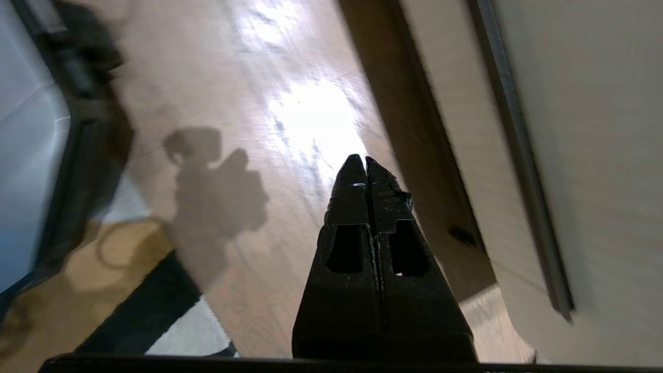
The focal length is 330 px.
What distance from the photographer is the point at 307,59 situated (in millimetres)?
531

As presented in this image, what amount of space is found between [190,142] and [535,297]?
536 millimetres

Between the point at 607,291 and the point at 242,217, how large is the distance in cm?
47.6

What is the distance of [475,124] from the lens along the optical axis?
39.2 centimetres

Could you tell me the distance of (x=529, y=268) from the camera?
1.367ft

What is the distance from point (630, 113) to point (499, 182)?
17.5 centimetres

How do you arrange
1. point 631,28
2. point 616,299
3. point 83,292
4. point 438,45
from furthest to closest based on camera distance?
point 83,292, point 438,45, point 616,299, point 631,28

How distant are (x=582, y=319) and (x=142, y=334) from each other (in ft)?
2.04

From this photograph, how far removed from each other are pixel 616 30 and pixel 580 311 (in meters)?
0.29

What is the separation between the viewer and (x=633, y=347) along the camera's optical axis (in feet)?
1.03

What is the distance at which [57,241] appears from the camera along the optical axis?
1.007 feet

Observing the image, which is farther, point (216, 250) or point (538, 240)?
point (216, 250)

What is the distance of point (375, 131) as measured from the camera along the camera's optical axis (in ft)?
1.87

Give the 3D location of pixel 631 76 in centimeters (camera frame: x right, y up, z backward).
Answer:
(19.3, 7.2, -21.4)

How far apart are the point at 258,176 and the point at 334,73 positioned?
208 mm

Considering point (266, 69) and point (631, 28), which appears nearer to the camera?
point (631, 28)

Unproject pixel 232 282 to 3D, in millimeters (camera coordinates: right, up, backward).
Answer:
(-169, -159, -566)

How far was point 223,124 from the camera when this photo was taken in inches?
20.61

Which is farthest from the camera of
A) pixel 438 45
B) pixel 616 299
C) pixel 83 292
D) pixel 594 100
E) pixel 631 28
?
pixel 83 292

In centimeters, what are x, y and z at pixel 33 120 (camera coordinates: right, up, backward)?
(-24.0, 5.5, -26.8)

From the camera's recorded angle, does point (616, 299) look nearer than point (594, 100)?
No

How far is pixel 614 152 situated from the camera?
246 mm

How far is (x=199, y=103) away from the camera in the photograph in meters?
0.51
